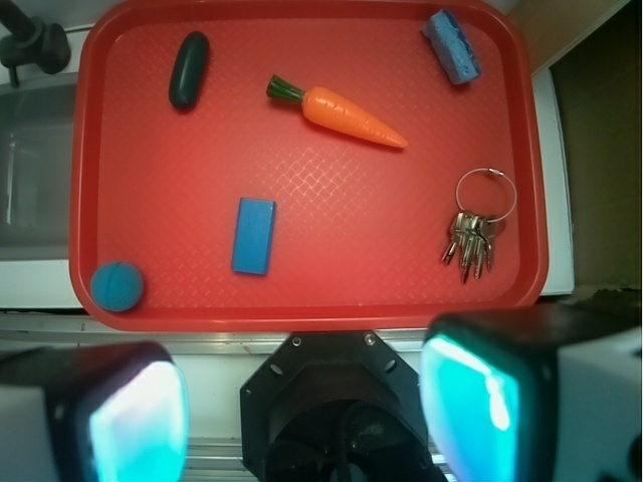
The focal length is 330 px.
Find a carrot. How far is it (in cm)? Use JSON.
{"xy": [342, 112], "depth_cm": 27.2}
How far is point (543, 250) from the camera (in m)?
0.27
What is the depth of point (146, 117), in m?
0.29
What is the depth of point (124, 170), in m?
0.29
